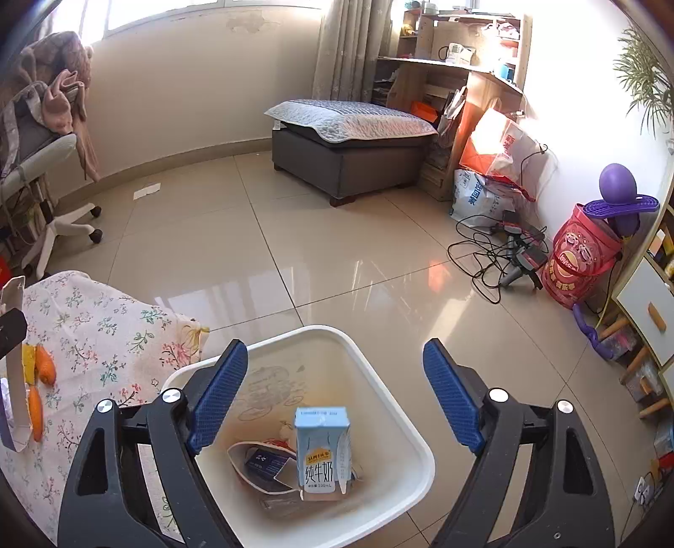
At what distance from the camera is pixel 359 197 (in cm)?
111.8

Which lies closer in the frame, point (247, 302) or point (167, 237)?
point (247, 302)

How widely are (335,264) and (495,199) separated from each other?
75.0 cm

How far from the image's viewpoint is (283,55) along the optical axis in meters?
1.153

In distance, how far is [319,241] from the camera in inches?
33.55

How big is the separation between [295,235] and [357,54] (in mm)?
1214

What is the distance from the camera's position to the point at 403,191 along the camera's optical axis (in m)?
1.222

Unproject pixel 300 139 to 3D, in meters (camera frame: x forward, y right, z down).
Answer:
(0.996, -0.157, -0.583)

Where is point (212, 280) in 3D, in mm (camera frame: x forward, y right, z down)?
(683, -356, 13)

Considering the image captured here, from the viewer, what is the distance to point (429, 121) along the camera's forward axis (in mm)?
1250

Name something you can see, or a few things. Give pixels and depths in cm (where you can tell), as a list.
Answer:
- red snack bucket (577,261)
- grey ottoman (350,143): 86.6 cm
- white bin (337,379): 32.1 cm
- light blue milk carton (322,449)

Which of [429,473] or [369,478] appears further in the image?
[369,478]

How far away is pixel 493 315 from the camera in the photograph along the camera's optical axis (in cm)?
67.4

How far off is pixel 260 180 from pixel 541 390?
139.9cm

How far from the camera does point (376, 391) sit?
24.1cm

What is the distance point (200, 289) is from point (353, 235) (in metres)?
0.527

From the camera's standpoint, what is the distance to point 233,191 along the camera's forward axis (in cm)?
108.8

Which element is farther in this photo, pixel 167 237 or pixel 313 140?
pixel 313 140
